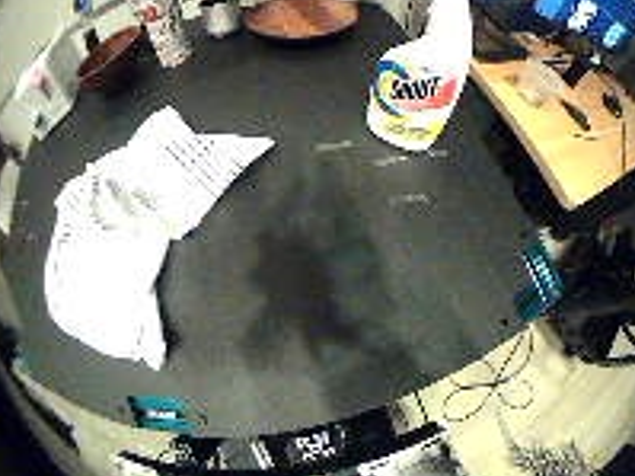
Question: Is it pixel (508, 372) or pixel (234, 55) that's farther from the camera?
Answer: pixel (508, 372)

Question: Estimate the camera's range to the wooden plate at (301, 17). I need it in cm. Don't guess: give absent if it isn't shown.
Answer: 39.8 centimeters

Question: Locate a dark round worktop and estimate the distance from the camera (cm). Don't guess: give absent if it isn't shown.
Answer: (327, 276), 27.4 centimeters

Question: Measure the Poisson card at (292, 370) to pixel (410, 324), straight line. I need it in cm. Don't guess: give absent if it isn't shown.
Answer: absent

